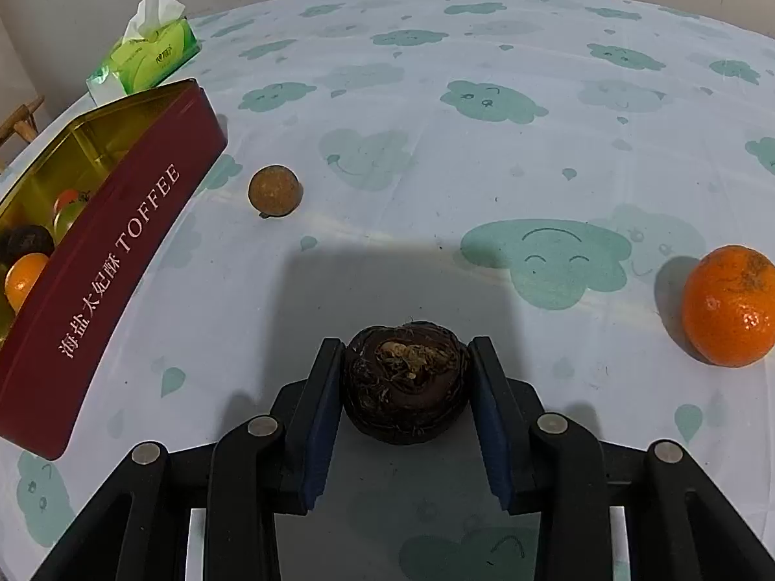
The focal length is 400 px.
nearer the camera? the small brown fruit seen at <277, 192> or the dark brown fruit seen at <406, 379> The dark brown fruit
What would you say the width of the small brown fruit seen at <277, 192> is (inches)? About 0.9 in
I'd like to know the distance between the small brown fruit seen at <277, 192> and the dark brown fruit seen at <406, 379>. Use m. About 0.114 m
